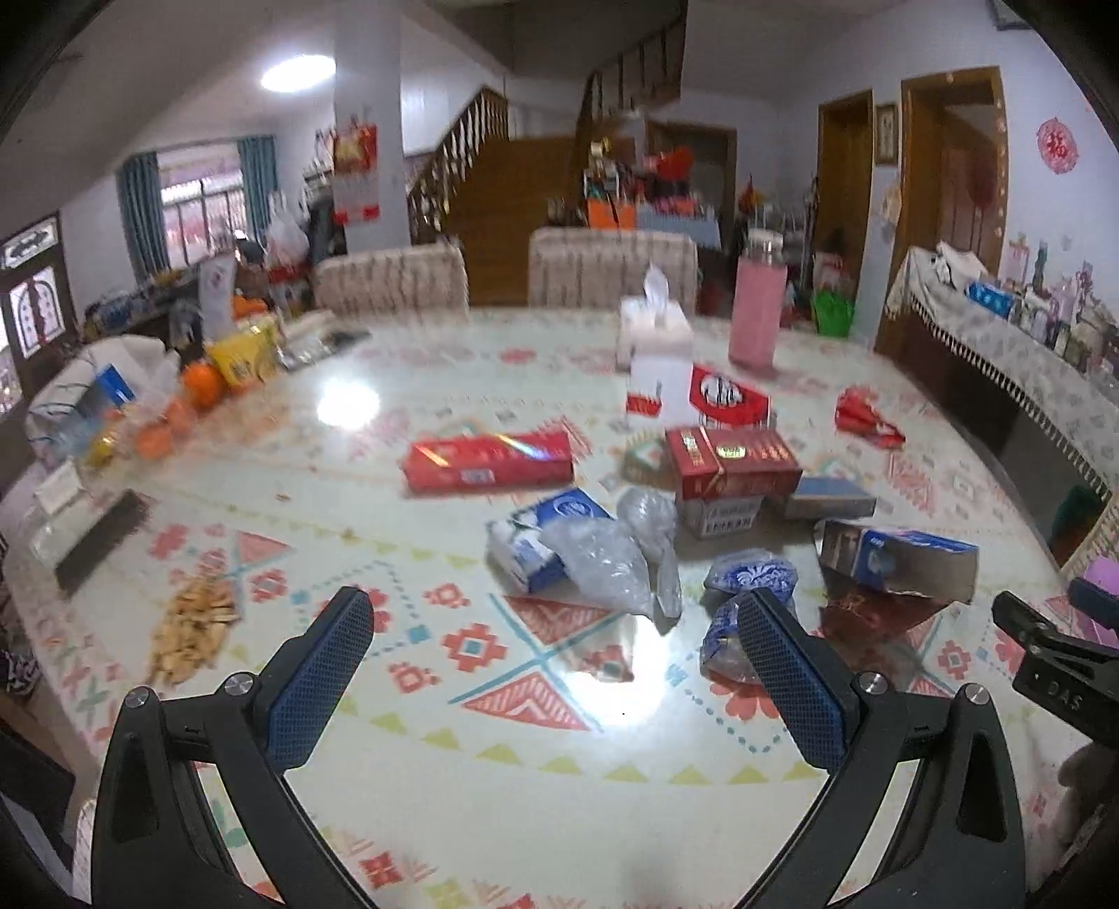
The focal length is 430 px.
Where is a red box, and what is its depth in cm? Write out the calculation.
Pixel: (468, 462)
Opposite edges: (402, 467), (572, 456)
Size in pixels = sqrt((572 - 402)^2 + (467 - 456)^2) = 170 px
True size: about 13.8 cm
Depth = focal length * true size / size in pixels = 430 * 13.8 / 170 = 34.9 cm
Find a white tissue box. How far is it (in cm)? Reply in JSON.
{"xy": [670, 335], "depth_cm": 49.9}
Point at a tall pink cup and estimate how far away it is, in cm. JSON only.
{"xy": [759, 289], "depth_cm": 48.4}
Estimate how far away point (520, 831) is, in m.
0.144
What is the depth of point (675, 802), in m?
0.152
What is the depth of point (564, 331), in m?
0.655
